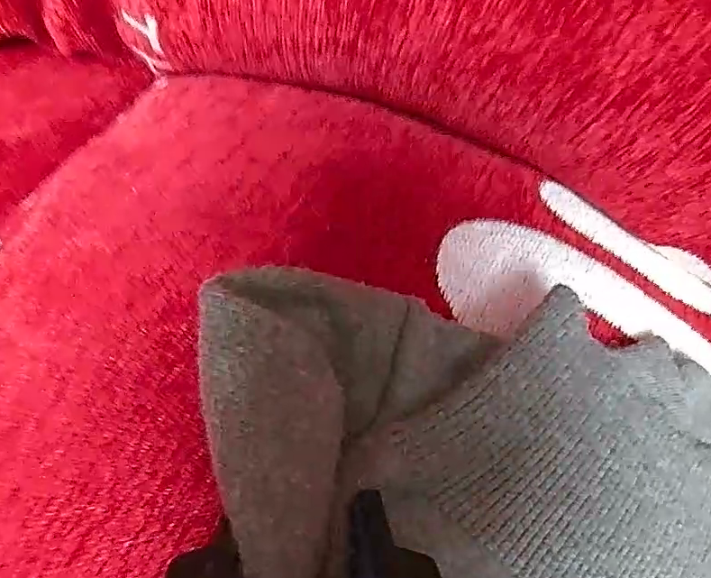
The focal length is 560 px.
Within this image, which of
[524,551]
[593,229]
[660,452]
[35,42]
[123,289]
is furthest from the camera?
[35,42]

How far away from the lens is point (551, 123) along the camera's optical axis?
0.542ft

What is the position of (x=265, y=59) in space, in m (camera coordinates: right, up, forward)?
(-0.033, 0.092, 0.206)

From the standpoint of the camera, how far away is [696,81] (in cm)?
11.9

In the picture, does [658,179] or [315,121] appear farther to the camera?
[315,121]

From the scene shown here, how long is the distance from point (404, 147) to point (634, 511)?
155mm

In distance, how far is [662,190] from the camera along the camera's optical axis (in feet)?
0.536

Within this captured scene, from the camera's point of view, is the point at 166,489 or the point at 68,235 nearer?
the point at 166,489

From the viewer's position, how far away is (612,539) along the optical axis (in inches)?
5.19

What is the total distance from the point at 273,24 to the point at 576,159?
114 millimetres

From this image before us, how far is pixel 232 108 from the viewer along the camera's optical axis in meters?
0.229

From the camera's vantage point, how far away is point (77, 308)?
172 millimetres

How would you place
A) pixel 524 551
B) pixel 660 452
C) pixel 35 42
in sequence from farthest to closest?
pixel 35 42 > pixel 660 452 > pixel 524 551

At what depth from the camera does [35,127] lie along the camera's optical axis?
9.29 inches

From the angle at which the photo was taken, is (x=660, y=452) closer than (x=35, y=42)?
Yes

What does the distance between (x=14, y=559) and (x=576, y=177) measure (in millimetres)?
226

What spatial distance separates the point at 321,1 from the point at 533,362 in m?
0.129

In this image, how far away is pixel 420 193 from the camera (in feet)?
0.671

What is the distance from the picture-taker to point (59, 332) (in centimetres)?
16.8

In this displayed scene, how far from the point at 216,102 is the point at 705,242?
0.674 feet

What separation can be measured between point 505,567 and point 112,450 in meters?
0.116

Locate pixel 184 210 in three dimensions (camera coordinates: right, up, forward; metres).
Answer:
(-0.061, 0.030, 0.194)

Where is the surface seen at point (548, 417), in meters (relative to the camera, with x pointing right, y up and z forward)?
(0.055, -0.034, 0.147)
